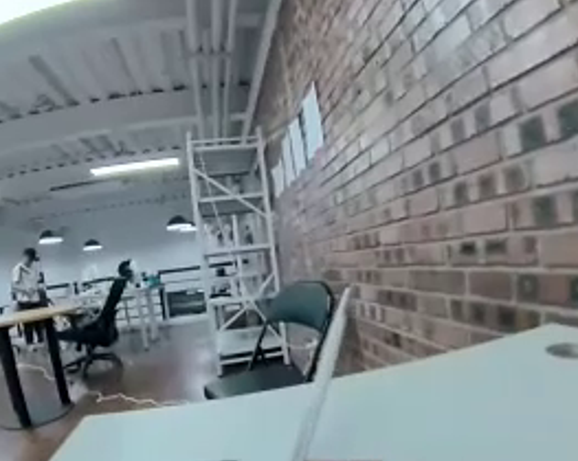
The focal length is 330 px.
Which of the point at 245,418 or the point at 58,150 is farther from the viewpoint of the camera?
the point at 58,150

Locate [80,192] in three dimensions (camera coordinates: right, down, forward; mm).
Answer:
(-3071, -663, 4510)

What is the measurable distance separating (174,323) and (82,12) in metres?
4.011

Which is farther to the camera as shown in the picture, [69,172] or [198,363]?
[69,172]

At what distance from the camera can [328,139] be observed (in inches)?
54.39

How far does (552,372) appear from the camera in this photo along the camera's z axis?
258 mm

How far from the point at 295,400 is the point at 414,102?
2.405ft

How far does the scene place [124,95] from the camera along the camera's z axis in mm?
3625

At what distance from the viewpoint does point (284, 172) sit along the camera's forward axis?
7.376ft

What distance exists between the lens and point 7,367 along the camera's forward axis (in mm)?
1703

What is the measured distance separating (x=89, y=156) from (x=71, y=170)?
0.346m

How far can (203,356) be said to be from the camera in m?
3.094

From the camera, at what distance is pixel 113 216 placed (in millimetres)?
4567

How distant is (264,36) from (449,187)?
7.374 ft

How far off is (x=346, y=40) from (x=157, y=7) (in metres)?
1.910

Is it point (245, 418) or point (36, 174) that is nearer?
point (245, 418)

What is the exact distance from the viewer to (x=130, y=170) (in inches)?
173.79

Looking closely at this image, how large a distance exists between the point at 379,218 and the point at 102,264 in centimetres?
465.6

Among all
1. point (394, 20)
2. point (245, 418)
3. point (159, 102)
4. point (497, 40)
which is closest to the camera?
point (245, 418)

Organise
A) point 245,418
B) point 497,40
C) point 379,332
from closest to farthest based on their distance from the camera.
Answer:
point 245,418 → point 497,40 → point 379,332

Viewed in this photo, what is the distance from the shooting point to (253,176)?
3.456 metres

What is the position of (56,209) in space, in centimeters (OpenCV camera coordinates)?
(-347.6, -43.0, 444.3)

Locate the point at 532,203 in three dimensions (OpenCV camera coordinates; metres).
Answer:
(0.389, -0.057, 0.473)
